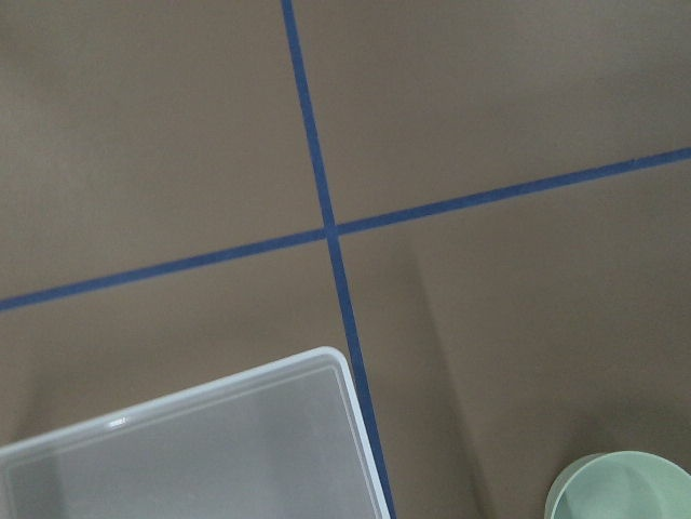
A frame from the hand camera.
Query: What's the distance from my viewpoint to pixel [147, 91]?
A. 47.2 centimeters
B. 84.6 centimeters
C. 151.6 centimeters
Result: A
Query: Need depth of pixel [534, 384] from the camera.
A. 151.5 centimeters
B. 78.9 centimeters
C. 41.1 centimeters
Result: C
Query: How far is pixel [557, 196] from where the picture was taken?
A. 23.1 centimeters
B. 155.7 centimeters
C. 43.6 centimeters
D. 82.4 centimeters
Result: C
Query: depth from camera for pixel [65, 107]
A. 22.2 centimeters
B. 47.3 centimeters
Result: B
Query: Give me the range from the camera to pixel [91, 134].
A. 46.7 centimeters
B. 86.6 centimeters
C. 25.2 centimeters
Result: A
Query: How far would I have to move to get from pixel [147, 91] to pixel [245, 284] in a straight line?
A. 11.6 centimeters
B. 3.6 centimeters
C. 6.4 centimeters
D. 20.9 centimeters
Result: D
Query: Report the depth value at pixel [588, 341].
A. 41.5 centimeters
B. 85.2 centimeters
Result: A
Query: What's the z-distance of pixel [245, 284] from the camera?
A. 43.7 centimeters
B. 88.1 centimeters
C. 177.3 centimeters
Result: A
